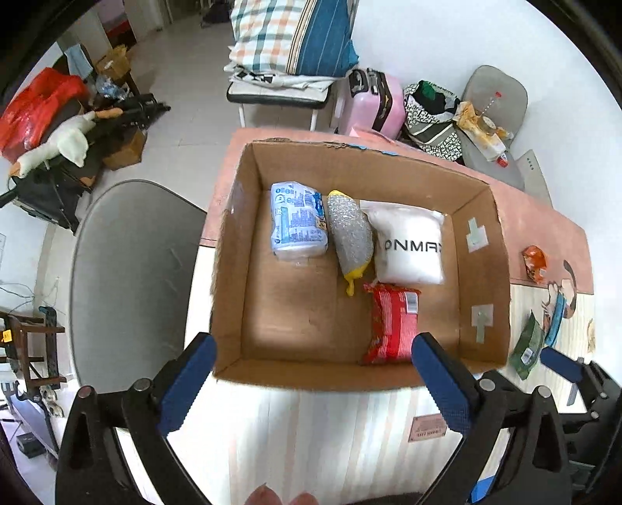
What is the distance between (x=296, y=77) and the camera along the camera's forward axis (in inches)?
28.79

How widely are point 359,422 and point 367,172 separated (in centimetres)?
34.3

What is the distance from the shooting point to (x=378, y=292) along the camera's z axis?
29.3 centimetres

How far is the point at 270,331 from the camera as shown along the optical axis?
29.4 cm

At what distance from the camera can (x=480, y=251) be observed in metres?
0.29

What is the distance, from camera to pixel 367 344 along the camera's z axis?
0.30 m

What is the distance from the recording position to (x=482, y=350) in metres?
0.25

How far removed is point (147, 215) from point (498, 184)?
0.69 metres

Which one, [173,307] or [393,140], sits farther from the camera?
[393,140]

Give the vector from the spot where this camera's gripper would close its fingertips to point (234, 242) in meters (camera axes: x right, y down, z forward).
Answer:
(-0.084, -0.058, 0.117)

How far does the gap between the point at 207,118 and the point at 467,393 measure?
1.69 m

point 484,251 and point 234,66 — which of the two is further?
point 234,66

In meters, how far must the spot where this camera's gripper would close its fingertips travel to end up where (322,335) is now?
0.18

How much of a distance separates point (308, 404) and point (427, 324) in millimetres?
202

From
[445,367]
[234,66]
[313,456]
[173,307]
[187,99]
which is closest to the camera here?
[445,367]

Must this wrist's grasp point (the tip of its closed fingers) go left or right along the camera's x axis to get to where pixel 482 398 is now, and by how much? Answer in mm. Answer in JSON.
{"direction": "right", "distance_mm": 58}

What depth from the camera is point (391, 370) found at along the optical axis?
251 mm

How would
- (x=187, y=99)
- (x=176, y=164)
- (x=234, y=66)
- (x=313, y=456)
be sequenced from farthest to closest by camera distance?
1. (x=187, y=99)
2. (x=176, y=164)
3. (x=234, y=66)
4. (x=313, y=456)

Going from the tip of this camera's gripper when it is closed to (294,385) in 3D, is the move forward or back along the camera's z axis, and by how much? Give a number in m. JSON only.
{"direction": "forward", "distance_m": 0.063}

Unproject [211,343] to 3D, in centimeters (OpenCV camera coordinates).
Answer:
(-4.7, 3.7, 9.9)

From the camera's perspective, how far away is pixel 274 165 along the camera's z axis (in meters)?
0.28

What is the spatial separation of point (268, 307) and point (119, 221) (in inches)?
9.24

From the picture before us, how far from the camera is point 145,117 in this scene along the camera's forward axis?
1.06 metres

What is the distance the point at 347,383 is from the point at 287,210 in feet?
0.70

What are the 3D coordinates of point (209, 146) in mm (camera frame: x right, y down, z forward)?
(-602, -686, 1176)

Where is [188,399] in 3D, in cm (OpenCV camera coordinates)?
(-4.8, 5.3, 7.3)
